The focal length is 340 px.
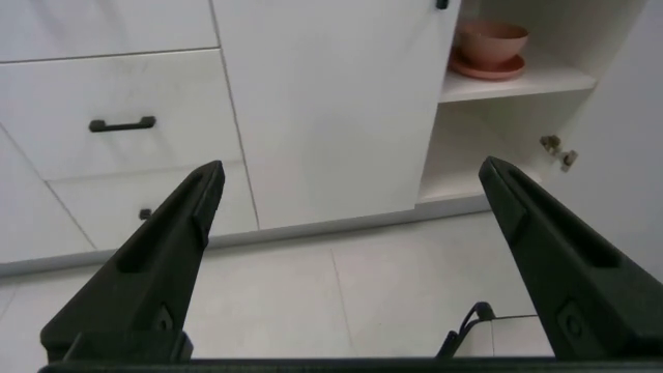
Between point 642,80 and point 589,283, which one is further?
point 642,80

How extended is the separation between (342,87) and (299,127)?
0.359 ft

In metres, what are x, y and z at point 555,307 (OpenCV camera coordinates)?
(0.057, 0.030, 0.087)

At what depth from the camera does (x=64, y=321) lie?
0.066 meters

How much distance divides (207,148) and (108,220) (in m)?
0.289

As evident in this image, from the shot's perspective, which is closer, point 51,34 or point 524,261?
point 524,261

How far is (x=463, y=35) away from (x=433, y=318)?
0.631 metres

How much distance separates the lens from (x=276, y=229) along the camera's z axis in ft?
2.862

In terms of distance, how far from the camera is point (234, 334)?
0.733 meters

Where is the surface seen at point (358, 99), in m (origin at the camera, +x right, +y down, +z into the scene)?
(0.050, -0.170, 0.633)

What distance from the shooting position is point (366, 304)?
2.577ft

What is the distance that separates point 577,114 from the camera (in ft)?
2.596

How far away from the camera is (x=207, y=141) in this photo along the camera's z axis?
0.633m

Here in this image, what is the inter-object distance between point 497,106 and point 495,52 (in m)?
0.354

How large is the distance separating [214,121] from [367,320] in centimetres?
52.3

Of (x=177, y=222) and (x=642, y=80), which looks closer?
(x=177, y=222)

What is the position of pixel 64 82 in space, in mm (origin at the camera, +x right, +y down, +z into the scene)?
(-420, -172, 532)

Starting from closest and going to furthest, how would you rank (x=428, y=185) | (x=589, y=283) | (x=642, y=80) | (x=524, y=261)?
1. (x=589, y=283)
2. (x=524, y=261)
3. (x=642, y=80)
4. (x=428, y=185)

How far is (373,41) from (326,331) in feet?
1.919

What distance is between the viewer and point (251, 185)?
2.352 ft

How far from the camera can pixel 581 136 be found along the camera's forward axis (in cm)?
79.2

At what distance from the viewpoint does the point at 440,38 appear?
23.33 inches

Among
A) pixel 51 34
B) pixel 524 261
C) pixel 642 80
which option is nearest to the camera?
pixel 524 261
